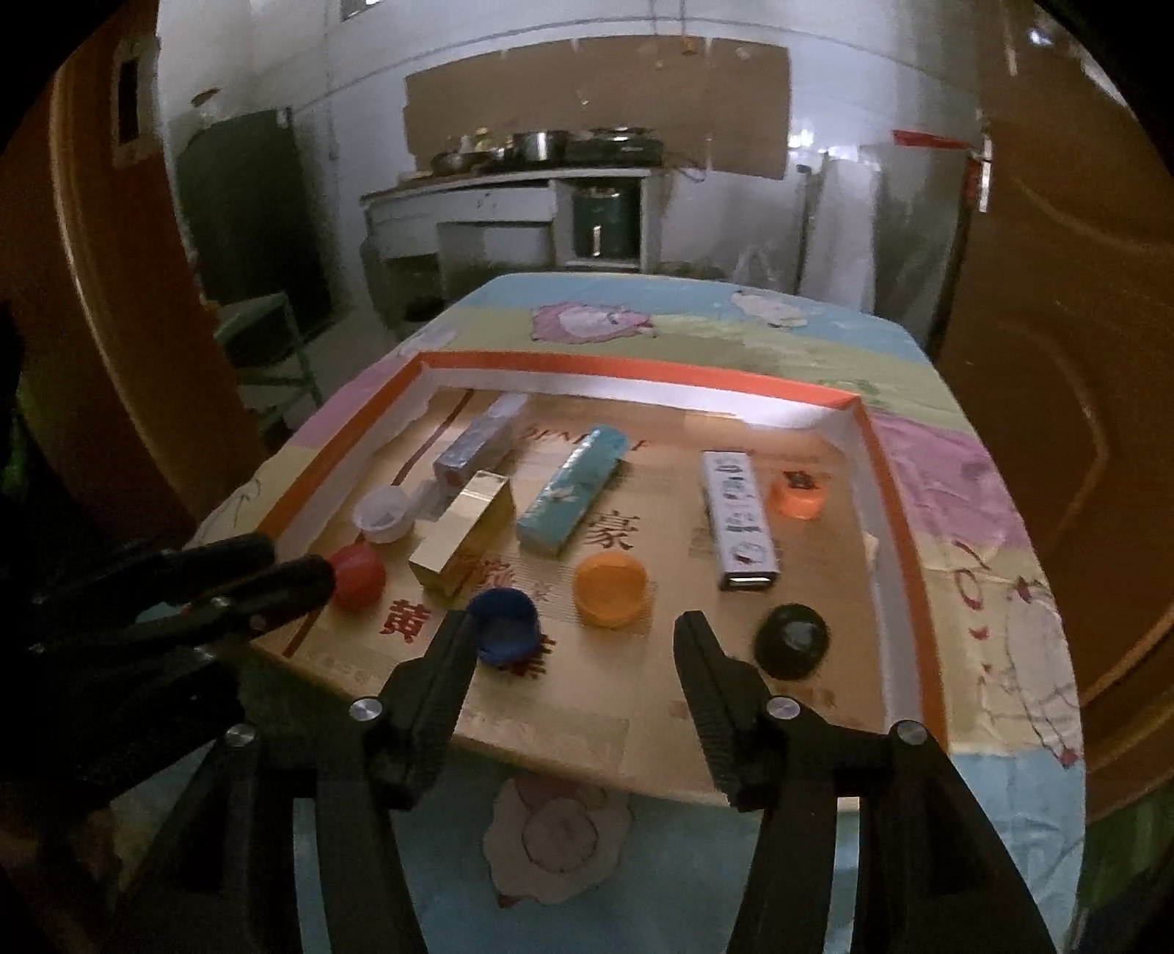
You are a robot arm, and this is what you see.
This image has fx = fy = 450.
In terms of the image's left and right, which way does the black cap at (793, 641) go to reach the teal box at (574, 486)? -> left
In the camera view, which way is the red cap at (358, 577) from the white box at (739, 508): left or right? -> left
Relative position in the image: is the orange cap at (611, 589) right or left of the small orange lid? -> left
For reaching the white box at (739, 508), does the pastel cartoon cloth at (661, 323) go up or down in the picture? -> down
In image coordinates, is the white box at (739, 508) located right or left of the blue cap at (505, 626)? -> right
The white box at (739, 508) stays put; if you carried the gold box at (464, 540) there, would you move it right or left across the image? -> right
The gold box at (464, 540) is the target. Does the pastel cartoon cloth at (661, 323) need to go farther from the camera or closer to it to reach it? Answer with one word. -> closer
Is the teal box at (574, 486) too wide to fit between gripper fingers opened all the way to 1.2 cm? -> yes
